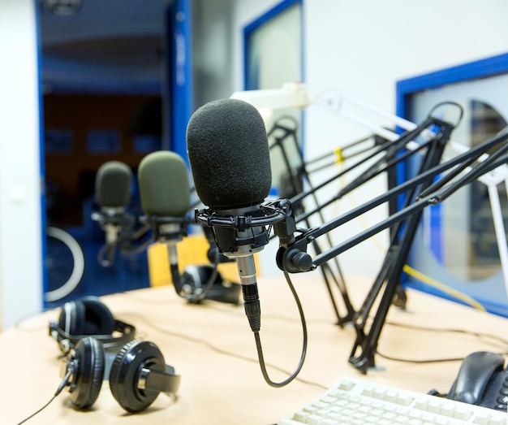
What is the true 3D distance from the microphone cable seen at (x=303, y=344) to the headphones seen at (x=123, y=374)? Roughly 0.26 meters in a straight line.
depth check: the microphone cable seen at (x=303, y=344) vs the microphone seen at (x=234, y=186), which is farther The microphone cable is further.
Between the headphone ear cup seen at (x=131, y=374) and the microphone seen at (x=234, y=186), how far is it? I get 0.34 meters.
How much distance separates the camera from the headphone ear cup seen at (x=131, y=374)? Approximately 1.23 meters.
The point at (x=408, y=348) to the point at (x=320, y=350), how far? Around 0.16 meters, point to point.
